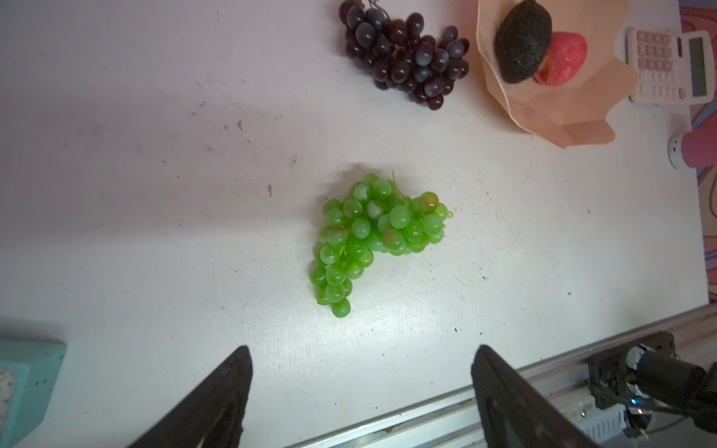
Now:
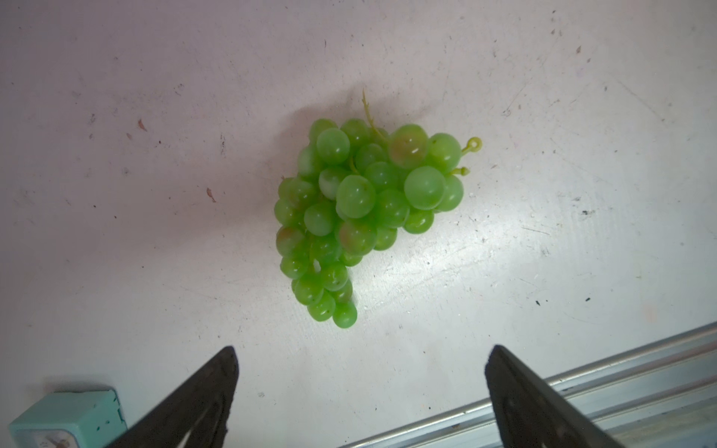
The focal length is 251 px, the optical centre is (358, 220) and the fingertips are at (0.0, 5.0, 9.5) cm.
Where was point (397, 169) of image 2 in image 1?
[419, 211]
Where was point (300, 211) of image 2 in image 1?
[350, 219]
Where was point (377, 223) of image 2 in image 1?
[405, 235]
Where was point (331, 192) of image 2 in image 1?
[376, 213]
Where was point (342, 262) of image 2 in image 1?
[360, 262]
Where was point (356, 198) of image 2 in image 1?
[401, 217]
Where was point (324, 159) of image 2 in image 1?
[374, 194]
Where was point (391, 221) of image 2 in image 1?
[411, 236]
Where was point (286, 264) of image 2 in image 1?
[326, 251]
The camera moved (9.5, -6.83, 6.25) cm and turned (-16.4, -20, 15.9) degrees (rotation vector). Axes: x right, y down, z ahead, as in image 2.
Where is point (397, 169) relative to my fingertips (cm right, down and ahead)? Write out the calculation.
Match in image 1: (419, 211)
Lens distortion: small
With the camera's turn undone = (419, 211) rotated by (16.4, 20, -15.9) degrees = (515, 93)
Parallax in x = 515 - 397 = 118 px
Pixels from centre = 515 - 358 = 157 px
Depth = (focal length · move right - pixels from centre · move ahead) / parallax = (251 · 9.5 - 157 · 6.25) / 118 = (2384.5 - 981.25) / 118 = 1403.25 / 118 = 11.9 cm
Right of the camera = (x - centre x) · depth / focal length = (397 - 358) · 11.9 / 251 = 1.8 cm
Down from the camera = (y - centre y) · depth / focal length = (169 - 220) · 11.9 / 251 = -2.4 cm
Offset = (right, down, depth) - fingertips = (1.8, -2.4, 11.9) - (0.0, 5.0, 9.5) = (1.8, -7.4, 2.4) cm
Between the fingers? no
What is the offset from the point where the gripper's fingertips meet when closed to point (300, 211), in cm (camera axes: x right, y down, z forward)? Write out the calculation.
Match in image 1: (350, 219)
Lens distortion: small
With the camera's turn undone = (350, 219) rotated by (16.4, 20, -15.9) degrees = (431, 133)
Parallax in x = 431 - 300 = 131 px
Pixels from centre = 431 - 358 = 73 px
Depth = (focal length · move right - pixels from centre · move ahead) / parallax = (251 · 9.5 - 73 · 6.25) / 131 = (2384.5 - 456.25) / 131 = 1928.25 / 131 = 14.7 cm
Right of the camera = (x - centre x) · depth / focal length = (300 - 358) · 14.7 / 251 = -3.4 cm
Down from the camera = (y - centre y) · depth / focal length = (211 - 220) · 14.7 / 251 = -0.5 cm
Offset = (right, down, depth) - fingertips = (-3.4, -0.5, 14.7) - (0.0, 5.0, 9.5) = (-3.4, -5.5, 5.2) cm
Between the fingers? no
